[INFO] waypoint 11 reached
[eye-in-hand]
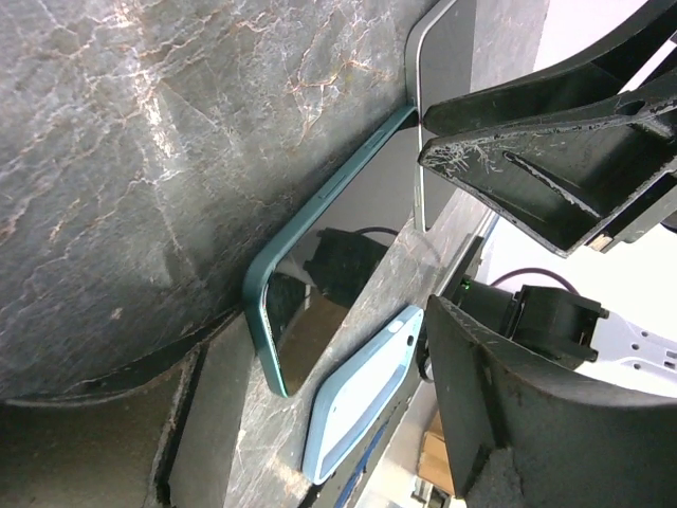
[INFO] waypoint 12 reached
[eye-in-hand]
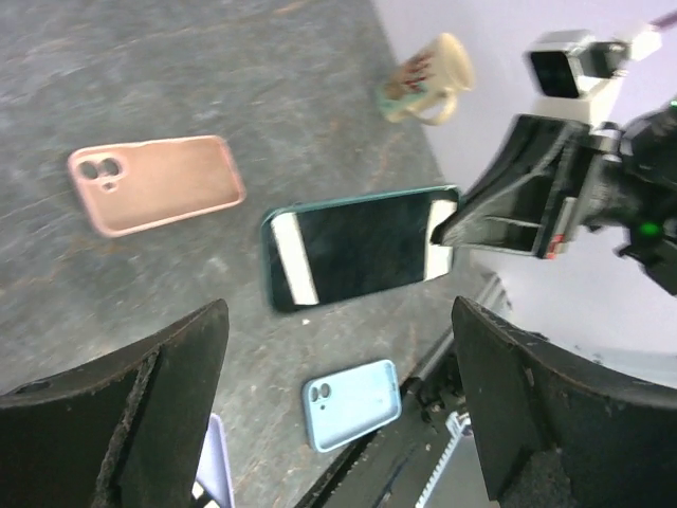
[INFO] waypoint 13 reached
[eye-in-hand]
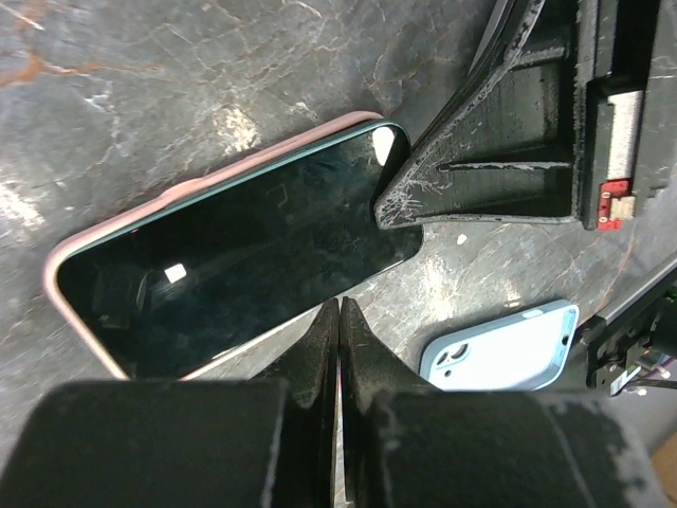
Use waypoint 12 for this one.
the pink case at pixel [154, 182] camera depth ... 37.9 centimeters
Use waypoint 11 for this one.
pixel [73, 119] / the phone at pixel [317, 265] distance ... 10.1 centimeters
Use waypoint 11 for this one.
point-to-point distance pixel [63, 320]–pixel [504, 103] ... 20.6 centimeters
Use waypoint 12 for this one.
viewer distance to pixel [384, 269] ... 28.3 centimeters
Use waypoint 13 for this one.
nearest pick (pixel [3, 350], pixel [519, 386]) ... Pixel [3, 350]
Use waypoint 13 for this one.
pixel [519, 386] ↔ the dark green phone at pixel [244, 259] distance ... 26.8 centimeters
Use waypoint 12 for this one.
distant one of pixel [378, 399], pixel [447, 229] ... Pixel [378, 399]
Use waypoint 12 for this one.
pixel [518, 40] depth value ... 69.2 centimeters
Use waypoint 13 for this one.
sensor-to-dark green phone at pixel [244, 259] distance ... 16.9 centimeters
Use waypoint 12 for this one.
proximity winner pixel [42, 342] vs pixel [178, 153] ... Pixel [42, 342]
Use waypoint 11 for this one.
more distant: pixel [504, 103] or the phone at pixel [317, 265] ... Pixel [504, 103]
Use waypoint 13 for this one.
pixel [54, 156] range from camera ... 14.0 centimeters
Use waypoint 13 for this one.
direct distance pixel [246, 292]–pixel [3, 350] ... 9.0 centimeters
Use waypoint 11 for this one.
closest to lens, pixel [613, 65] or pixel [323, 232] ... Pixel [323, 232]
